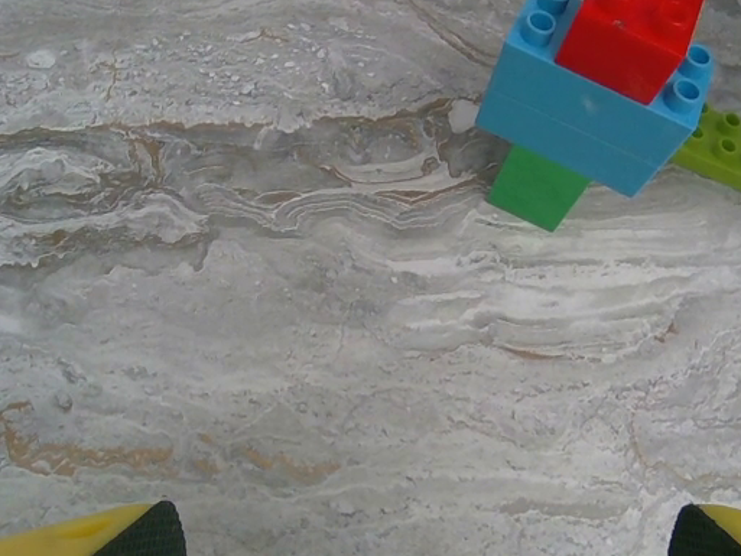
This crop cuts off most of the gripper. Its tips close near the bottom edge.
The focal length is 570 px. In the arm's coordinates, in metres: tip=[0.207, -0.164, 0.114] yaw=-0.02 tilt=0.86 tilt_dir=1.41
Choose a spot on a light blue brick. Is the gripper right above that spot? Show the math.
Light blue brick: at (584, 98)
Spot straight below the gripper: (374, 551)
Error right in the image: about 0.054 m
Error up in the image: about 0.128 m
Image right, in the arm's axes = (cos(yaw), sin(yaw)) = (cos(-0.02), sin(-0.02)) = (1.000, -0.020)
Image up, in the arm's axes = (-sin(yaw), cos(yaw)) = (0.020, 1.000)
Move = error right * image right + error up * image up = 0.054 * (1.000, -0.020) + 0.128 * (0.020, 1.000) = (0.057, 0.127) m
Goal = tip + move = (0.207, -0.164) + (0.057, 0.127) = (0.264, -0.037) m
Length of the move = sqrt(0.057^2 + 0.127^2) = 0.139 m
Lined up (within 0.02 m)? 0.139 >= 0.02, so no
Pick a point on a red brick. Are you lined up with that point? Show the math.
Red brick: at (631, 31)
Spot straight below the gripper: (374, 551)
Error right in the image: about 0.057 m
Error up in the image: about 0.128 m
Image right, in the arm's axes = (cos(yaw), sin(yaw)) = (cos(-0.02), sin(-0.02)) = (1.000, -0.020)
Image up, in the arm's axes = (-sin(yaw), cos(yaw)) = (0.020, 1.000)
Move = error right * image right + error up * image up = 0.057 * (1.000, -0.020) + 0.128 * (0.020, 1.000) = (0.060, 0.127) m
Goal = tip + move = (0.207, -0.164) + (0.060, 0.127) = (0.267, -0.037) m
Length of the move = sqrt(0.060^2 + 0.127^2) = 0.140 m
Lined up (within 0.02 m)? 0.140 >= 0.02, so no
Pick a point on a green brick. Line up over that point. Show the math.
Green brick: at (538, 185)
Spot straight below the gripper: (374, 551)
Error right in the image: about 0.056 m
Error up in the image: about 0.130 m
Image right, in the arm's axes = (cos(yaw), sin(yaw)) = (cos(-0.02), sin(-0.02)) = (1.000, -0.020)
Image up, in the arm's axes = (-sin(yaw), cos(yaw)) = (0.020, 1.000)
Move = error right * image right + error up * image up = 0.056 * (1.000, -0.020) + 0.130 * (0.020, 1.000) = (0.059, 0.129) m
Goal = tip + move = (0.207, -0.164) + (0.059, 0.129) = (0.266, -0.035) m
Length of the move = sqrt(0.059^2 + 0.129^2) = 0.142 m
Lined up before the move (within 0.02 m)? 0.142 >= 0.02, so no
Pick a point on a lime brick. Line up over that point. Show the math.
Lime brick: at (727, 146)
Spot straight below the gripper: (374, 551)
Error right in the image: about 0.156 m
Error up in the image: about 0.173 m
Image right, in the arm's axes = (cos(yaw), sin(yaw)) = (cos(-0.02), sin(-0.02)) = (1.000, -0.020)
Image up, in the arm's axes = (-sin(yaw), cos(yaw)) = (0.020, 1.000)
Move = error right * image right + error up * image up = 0.156 * (1.000, -0.020) + 0.173 * (0.020, 1.000) = (0.159, 0.170) m
Goal = tip + move = (0.207, -0.164) + (0.159, 0.170) = (0.366, 0.006) m
Length of the move = sqrt(0.159^2 + 0.170^2) = 0.233 m
Lined up before the move (within 0.02 m)? 0.233 >= 0.02, so no
